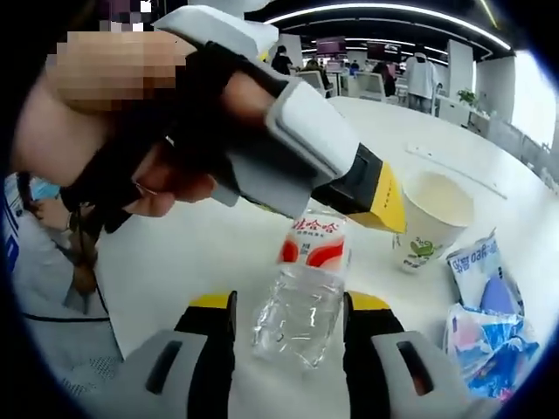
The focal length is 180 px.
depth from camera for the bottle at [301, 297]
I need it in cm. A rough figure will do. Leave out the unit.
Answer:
11
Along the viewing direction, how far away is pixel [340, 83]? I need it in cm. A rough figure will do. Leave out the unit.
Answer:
275
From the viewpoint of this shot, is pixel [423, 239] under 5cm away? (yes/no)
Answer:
No.
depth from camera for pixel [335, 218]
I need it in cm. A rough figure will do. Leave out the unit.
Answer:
14
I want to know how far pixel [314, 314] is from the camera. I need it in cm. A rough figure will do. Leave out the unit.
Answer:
10
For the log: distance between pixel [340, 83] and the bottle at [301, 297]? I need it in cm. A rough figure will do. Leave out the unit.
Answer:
377
